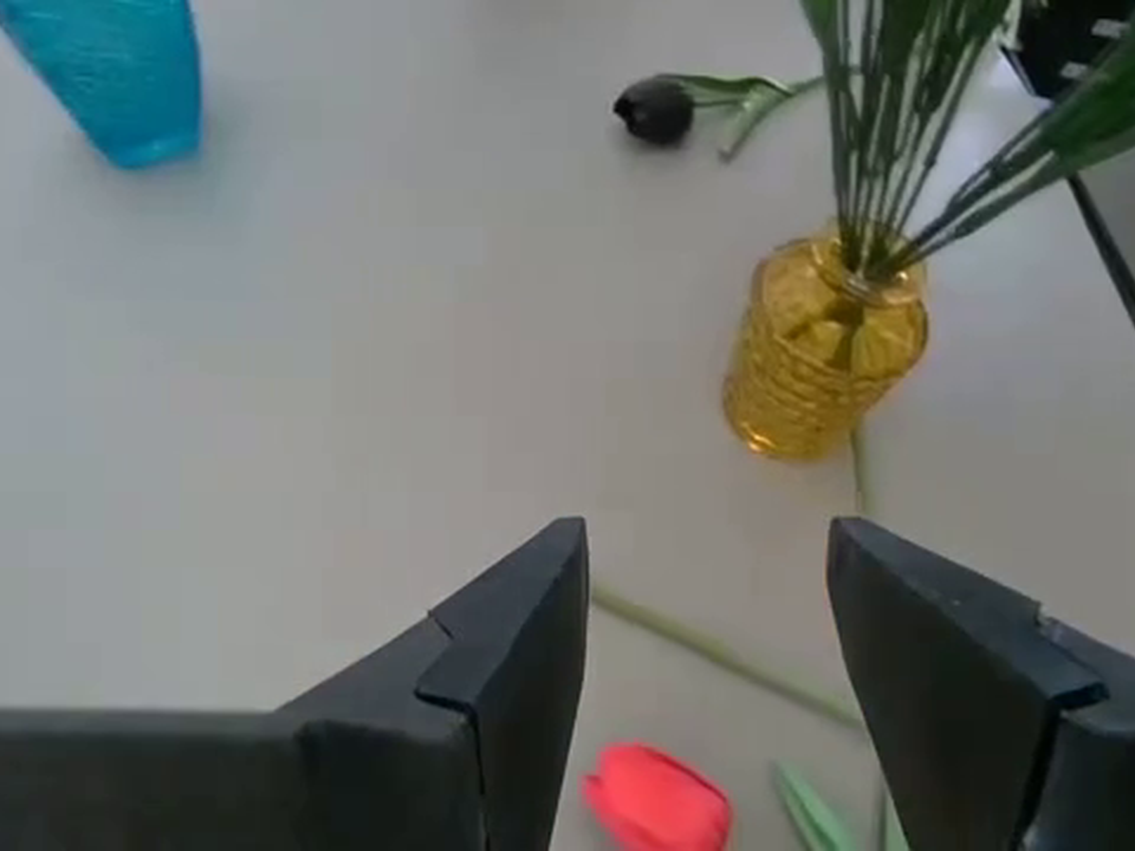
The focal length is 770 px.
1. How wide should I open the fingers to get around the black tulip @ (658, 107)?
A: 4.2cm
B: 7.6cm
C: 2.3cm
A
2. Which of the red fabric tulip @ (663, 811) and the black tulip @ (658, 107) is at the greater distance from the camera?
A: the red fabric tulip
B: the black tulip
B
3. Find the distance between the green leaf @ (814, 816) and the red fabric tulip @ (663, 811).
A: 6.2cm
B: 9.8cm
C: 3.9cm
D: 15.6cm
A
